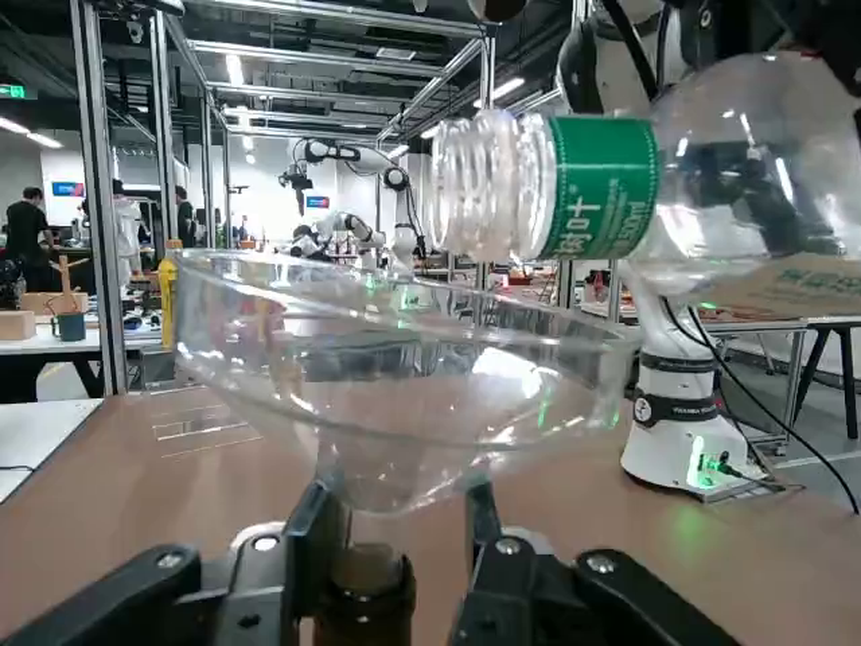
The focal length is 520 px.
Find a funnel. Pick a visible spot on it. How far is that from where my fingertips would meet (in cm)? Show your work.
Where the fingertips would meet: at (405, 499), depth ≈ 15.6 cm
Funnel: at (417, 389), depth ≈ 10.5 cm
Ahead = object depth - fingertip depth = 10.5 - 15.6 = -5.1 cm
Right of the fingertips ≈ 0.5 cm
Down from the fingertips ≈ -3.9 cm
Total distance = sqrt(ahead^2 + right^2 + down^2) = sqrt((-5.1)^2 + 0.5^2 + (-3.9)^2) = 6.4 cm
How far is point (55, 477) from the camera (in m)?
0.82
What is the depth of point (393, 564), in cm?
15.0
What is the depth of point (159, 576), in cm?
9.7
